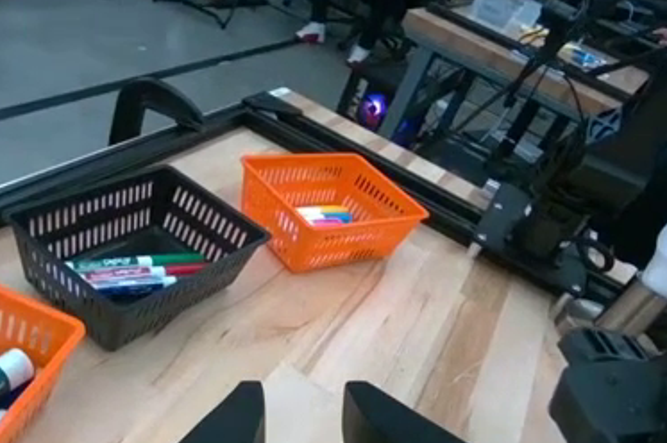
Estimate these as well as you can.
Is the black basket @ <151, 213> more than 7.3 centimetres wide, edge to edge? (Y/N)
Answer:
Y
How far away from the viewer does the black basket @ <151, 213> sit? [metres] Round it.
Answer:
0.47 metres
